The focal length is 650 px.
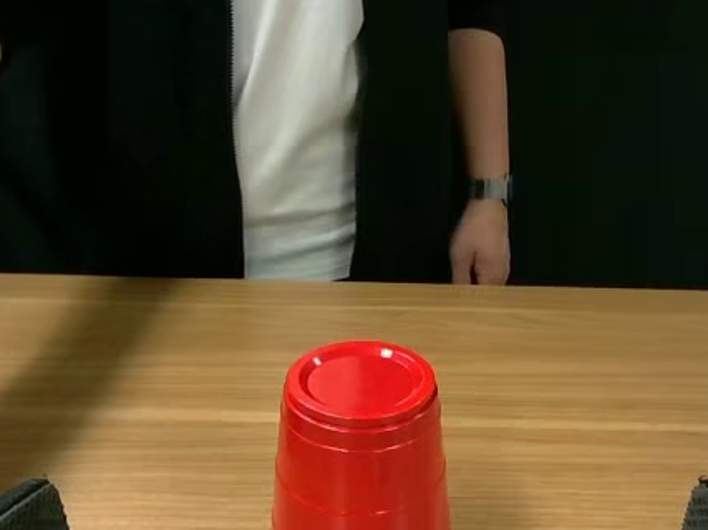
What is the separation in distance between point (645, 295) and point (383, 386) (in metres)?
0.44

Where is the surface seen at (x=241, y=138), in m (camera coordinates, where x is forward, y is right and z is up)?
(0.634, -0.109, 0.124)

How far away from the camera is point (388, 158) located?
648 millimetres

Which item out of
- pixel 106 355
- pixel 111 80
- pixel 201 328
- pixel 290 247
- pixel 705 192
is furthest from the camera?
pixel 705 192

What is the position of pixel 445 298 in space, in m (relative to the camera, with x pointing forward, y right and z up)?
(0.604, 0.086, -0.032)

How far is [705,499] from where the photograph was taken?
0.09m

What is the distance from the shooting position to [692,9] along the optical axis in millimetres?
764

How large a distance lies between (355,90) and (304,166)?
0.09 meters

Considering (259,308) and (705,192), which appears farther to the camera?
(705,192)

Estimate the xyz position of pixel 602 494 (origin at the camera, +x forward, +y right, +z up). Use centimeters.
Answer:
(35.6, 14.1, -13.0)

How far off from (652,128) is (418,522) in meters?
0.71

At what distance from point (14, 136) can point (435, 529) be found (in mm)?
630

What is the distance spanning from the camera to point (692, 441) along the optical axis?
401 mm

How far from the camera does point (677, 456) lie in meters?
0.39

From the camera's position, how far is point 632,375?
0.48m

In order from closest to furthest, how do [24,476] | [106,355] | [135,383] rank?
1. [24,476]
2. [135,383]
3. [106,355]

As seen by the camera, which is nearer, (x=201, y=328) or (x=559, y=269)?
(x=201, y=328)

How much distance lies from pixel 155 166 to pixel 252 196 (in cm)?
9.8

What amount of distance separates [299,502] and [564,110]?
0.68 metres

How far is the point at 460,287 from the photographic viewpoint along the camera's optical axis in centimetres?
62.9

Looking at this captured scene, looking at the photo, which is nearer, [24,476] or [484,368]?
[24,476]

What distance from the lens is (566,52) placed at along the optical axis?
781 mm

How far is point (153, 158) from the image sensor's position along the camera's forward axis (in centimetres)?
63.1
